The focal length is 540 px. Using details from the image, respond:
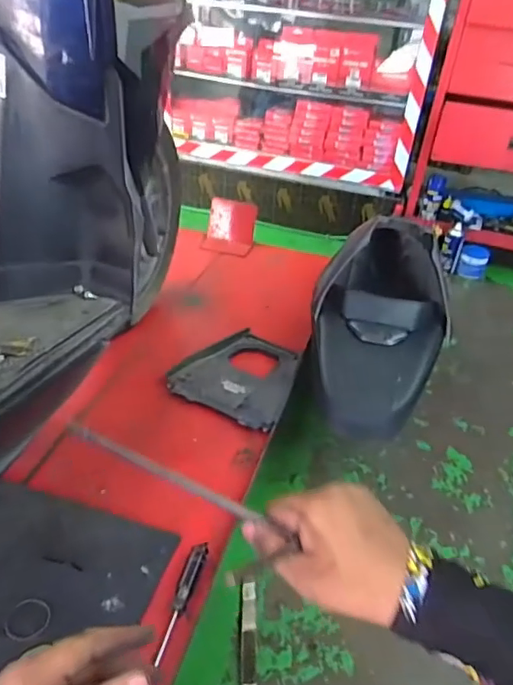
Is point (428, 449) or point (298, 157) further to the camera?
point (298, 157)

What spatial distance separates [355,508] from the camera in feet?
1.321

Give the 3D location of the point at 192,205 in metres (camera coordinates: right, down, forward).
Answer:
(-0.280, -0.602, 2.361)

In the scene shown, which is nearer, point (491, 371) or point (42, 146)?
point (42, 146)

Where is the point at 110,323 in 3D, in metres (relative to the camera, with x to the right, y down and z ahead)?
(-0.225, -0.030, 0.827)

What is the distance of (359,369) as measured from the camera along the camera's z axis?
3.460 feet

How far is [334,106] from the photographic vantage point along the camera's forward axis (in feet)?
6.393

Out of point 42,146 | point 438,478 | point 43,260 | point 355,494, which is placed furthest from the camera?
point 438,478

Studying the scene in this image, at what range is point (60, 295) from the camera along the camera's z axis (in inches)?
34.77

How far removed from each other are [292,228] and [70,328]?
62.98 inches

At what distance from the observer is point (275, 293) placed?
1511 millimetres

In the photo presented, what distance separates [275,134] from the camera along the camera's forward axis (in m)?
2.109

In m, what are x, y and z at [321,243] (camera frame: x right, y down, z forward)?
(0.267, -0.410, 2.228)

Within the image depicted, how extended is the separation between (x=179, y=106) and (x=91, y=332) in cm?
166.6

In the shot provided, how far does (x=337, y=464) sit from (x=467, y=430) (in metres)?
0.367

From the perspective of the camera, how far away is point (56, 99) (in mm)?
712

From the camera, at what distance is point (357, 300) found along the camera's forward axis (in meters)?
1.170

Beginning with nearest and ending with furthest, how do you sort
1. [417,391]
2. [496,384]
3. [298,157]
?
[417,391], [496,384], [298,157]

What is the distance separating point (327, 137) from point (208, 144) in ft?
1.610

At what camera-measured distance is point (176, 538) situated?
83.7 cm

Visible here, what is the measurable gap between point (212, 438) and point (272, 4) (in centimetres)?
164.8

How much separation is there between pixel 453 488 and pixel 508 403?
1.565 feet

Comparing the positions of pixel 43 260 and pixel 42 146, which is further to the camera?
pixel 43 260
